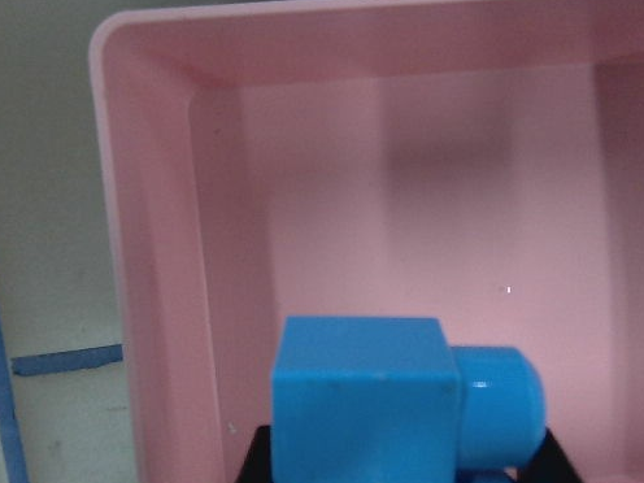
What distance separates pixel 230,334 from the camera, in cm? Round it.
31
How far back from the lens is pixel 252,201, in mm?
302
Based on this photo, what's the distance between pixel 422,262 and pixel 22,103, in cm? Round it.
21
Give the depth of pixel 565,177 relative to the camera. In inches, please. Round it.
12
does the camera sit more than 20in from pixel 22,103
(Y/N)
N
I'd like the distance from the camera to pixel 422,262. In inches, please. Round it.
12
